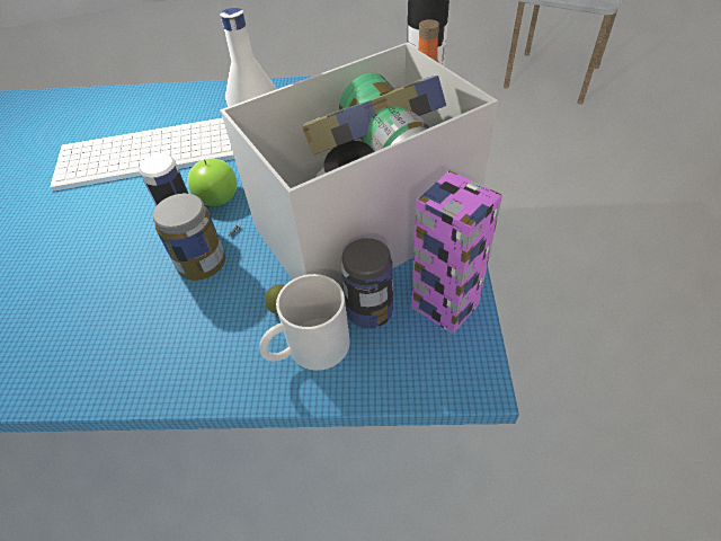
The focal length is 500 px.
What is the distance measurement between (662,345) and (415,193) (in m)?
1.34

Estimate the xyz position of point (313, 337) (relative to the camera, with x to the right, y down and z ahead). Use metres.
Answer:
(-0.055, 0.079, 0.587)

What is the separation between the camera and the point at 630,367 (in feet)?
5.10

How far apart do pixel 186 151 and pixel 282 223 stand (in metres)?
0.41

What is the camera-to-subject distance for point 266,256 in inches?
30.74

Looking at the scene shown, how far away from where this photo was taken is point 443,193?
55.1cm

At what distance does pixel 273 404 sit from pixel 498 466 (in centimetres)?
98.6

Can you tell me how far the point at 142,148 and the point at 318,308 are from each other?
1.774 feet

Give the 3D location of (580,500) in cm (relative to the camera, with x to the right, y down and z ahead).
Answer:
(58.2, 60.9, 131.7)

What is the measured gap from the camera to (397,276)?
29.16 inches

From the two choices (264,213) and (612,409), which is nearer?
(264,213)

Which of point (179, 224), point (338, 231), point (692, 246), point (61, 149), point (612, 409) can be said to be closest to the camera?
point (338, 231)

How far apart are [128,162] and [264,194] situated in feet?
1.41

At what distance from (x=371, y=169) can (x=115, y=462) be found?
1313mm

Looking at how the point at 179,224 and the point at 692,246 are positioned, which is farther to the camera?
the point at 692,246

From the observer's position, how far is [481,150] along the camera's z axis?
0.68m

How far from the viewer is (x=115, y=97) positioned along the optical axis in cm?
111.6

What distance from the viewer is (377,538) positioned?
128.5 centimetres

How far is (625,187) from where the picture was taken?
208.6 cm

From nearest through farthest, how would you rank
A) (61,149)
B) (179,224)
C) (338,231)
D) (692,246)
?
1. (338,231)
2. (179,224)
3. (61,149)
4. (692,246)

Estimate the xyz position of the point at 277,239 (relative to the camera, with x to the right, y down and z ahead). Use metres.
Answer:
(-0.118, -0.044, 0.708)

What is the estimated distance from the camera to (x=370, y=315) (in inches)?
25.69
